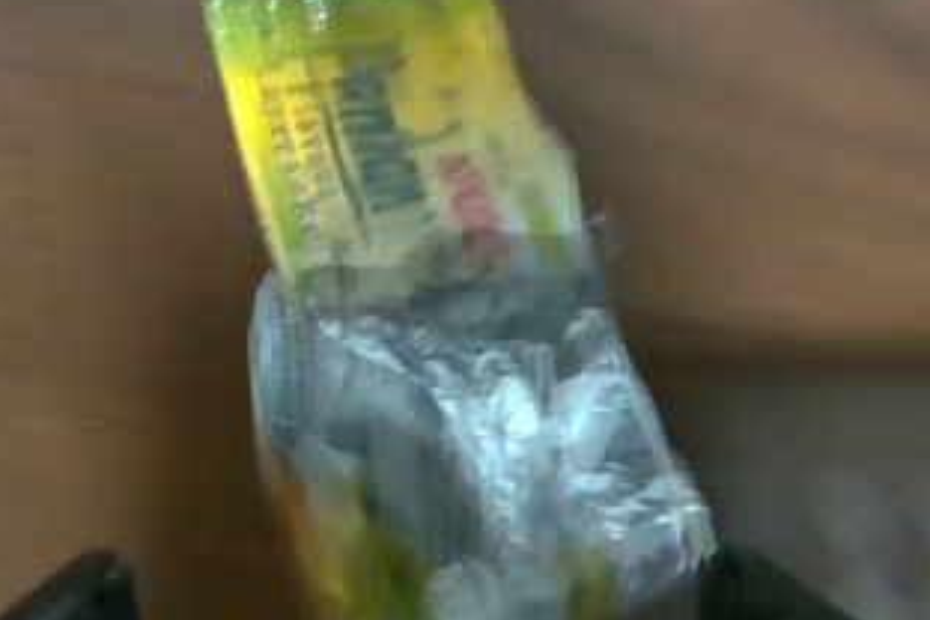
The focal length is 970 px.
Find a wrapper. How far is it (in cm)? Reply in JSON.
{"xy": [496, 520], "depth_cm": 13.6}
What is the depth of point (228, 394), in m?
0.17
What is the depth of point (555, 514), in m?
0.14
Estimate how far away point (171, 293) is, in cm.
17.2
